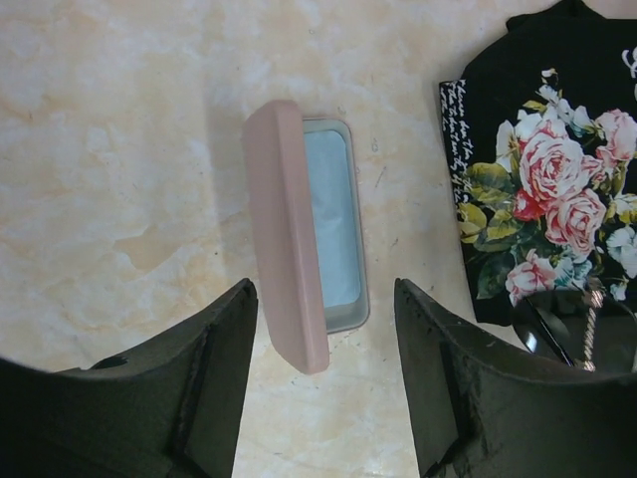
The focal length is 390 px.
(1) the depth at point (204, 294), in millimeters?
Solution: 285 millimeters.
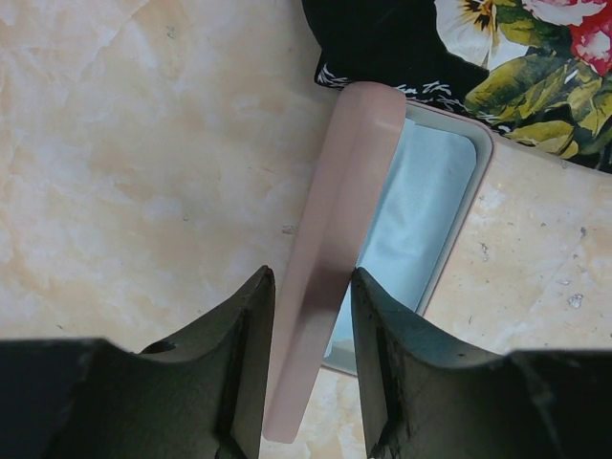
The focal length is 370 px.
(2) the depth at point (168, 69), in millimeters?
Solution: 198 millimeters.
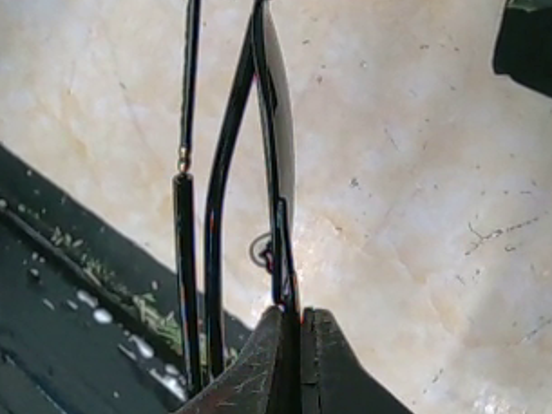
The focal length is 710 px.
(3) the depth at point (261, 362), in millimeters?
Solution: 109 millimeters.
